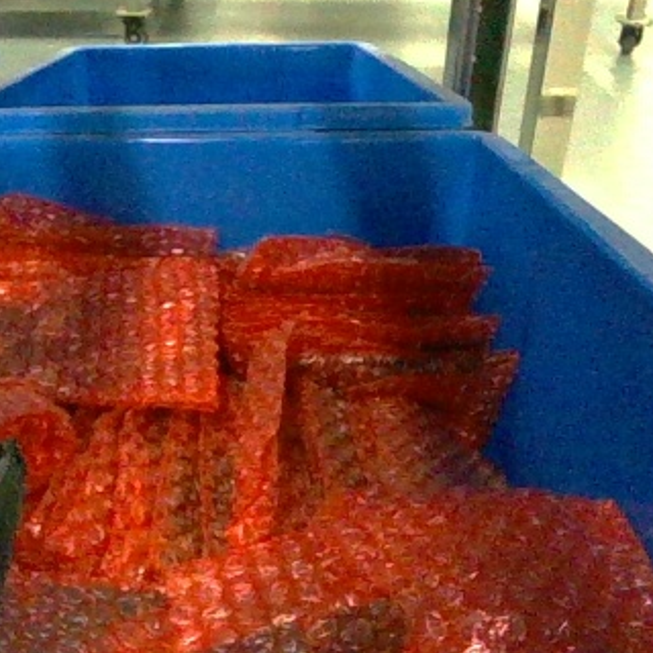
**At which pixel can you see any bin, and how far away, in centimetres? It may not be in the frame, in which case answer 'not visible'.**
(627, 305), 31 centimeters

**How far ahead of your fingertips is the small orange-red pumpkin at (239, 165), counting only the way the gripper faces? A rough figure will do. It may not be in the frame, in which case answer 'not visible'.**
not visible

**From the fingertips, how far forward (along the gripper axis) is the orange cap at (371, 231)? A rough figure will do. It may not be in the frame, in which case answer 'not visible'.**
not visible

